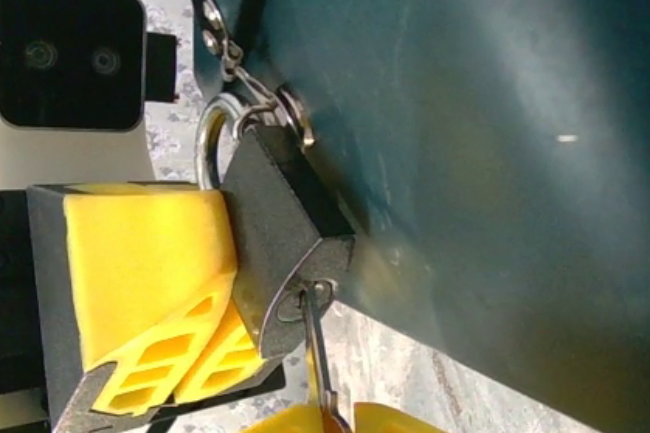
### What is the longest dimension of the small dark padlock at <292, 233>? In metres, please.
0.041 m

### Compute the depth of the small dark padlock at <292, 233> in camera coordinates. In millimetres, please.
97 mm

